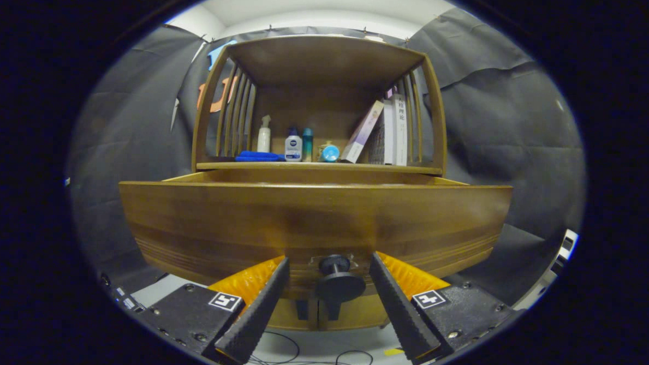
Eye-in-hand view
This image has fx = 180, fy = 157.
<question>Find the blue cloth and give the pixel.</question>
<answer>(258, 156)</answer>
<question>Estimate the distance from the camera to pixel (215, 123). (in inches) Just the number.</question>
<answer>34.7</answer>
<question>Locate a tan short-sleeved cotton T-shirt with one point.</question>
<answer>Not in the image.</answer>
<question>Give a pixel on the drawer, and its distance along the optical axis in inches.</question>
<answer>(313, 220), 5.1 inches</answer>
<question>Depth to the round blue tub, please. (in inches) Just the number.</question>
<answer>13.2</answer>
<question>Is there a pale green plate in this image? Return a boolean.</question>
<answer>False</answer>
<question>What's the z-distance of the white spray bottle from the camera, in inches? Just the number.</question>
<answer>23.8</answer>
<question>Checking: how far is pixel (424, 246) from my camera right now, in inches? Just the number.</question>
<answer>5.6</answer>
